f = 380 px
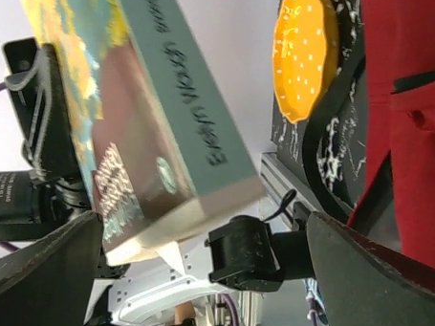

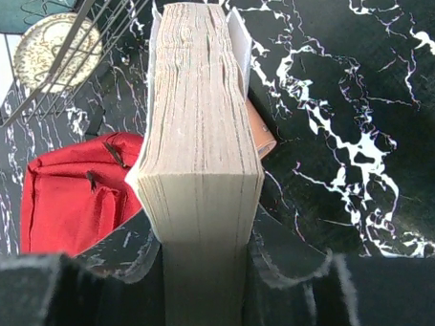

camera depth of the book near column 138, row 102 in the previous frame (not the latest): 125 millimeters
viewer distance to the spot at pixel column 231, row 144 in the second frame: 86 millimeters
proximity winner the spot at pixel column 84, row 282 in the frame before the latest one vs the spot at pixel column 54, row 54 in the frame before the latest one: the spot at pixel column 84, row 282 in the frame before the latest one
